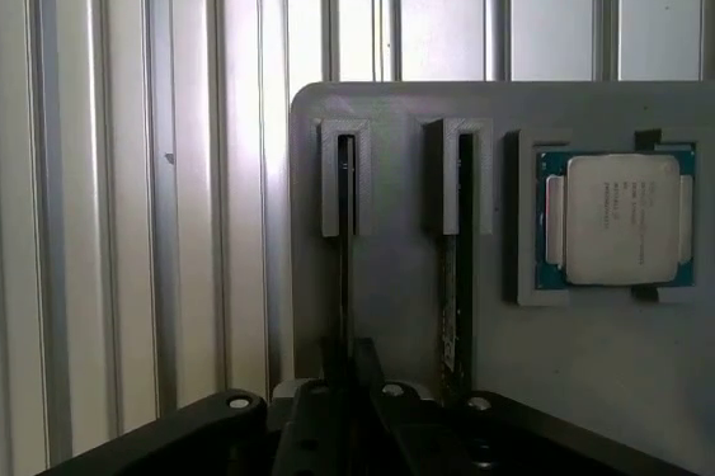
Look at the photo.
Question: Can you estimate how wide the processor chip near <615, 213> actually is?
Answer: Looks like 5.0 cm.

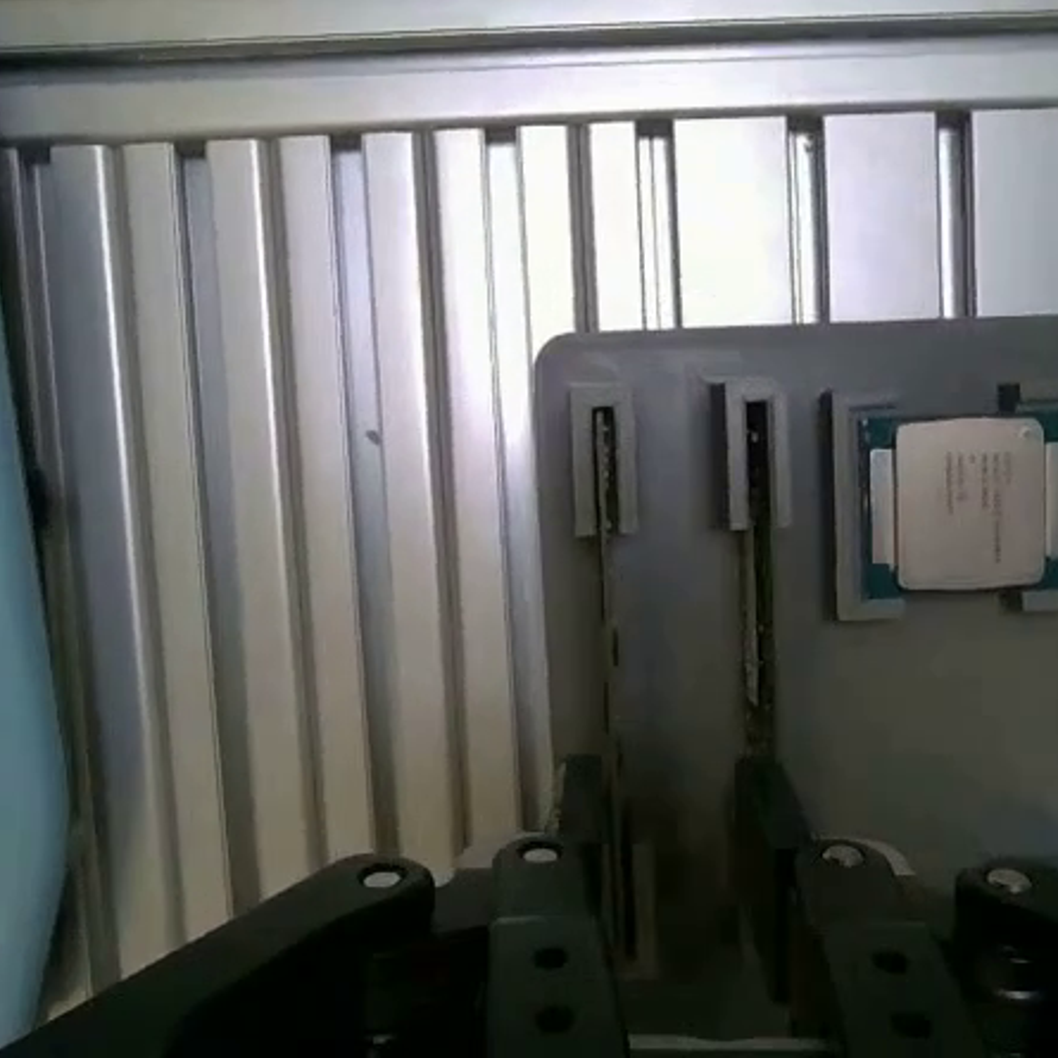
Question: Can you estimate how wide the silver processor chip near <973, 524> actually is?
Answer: Looks like 3.7 cm.

